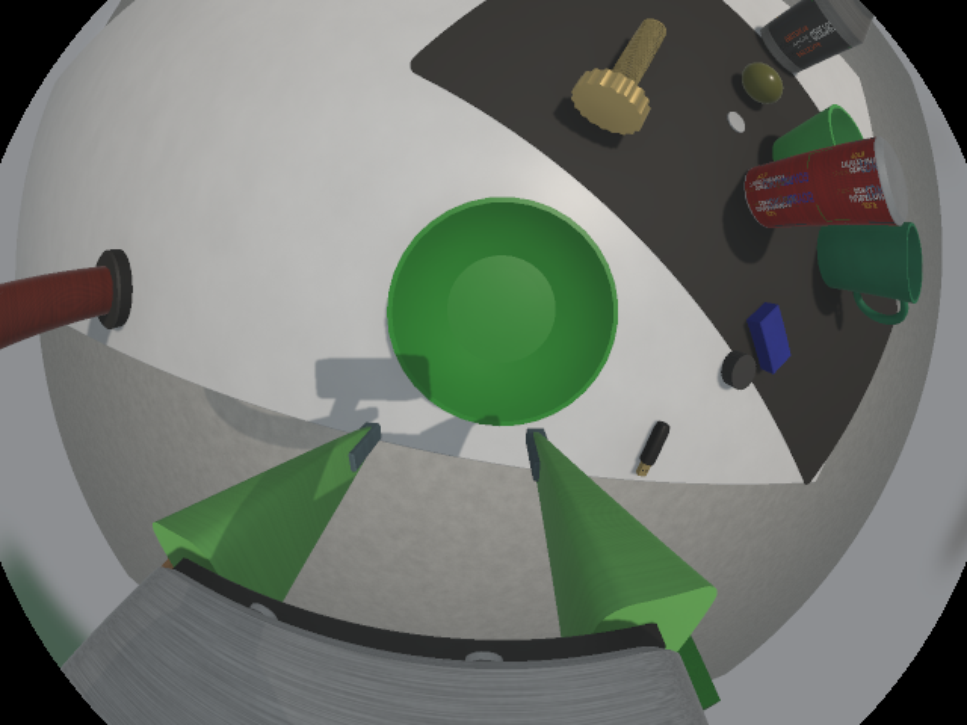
Q1. side-to-side offset of the cap at 738,369 from fingertips
A1. Right 209 mm

Q2. side-to-side offset of the coin at 736,121 from fingertips
A2. Right 220 mm

Q3. side-to-side offset of the bolt from fingertips
A3. Right 86 mm

Q4. side-to-side offset of the block from fingertips
A4. Right 240 mm

